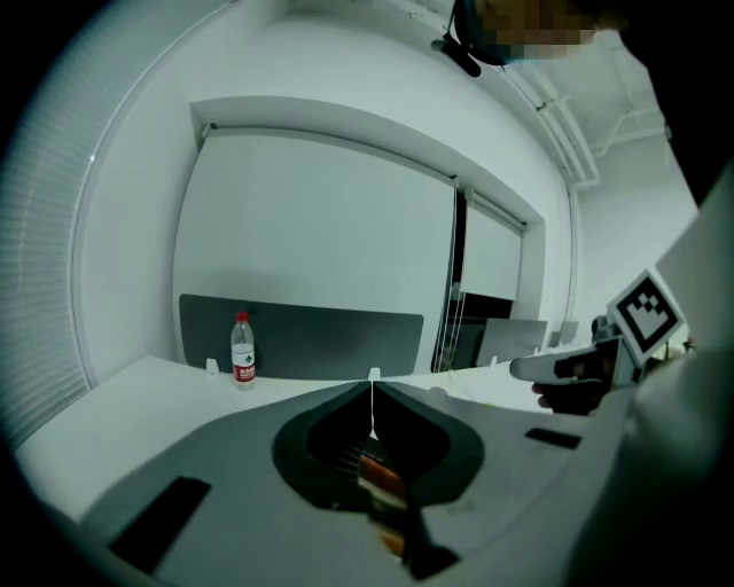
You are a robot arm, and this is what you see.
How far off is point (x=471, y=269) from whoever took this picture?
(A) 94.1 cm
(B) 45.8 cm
A
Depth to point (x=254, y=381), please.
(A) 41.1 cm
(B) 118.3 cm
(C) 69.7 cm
A
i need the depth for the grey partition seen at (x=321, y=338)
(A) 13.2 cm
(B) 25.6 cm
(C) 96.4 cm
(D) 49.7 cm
D
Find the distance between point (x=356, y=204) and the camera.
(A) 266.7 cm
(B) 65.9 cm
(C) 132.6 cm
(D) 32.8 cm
B
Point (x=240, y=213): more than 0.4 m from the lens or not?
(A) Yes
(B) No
A
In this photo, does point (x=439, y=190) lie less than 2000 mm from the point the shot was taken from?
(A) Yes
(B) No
A
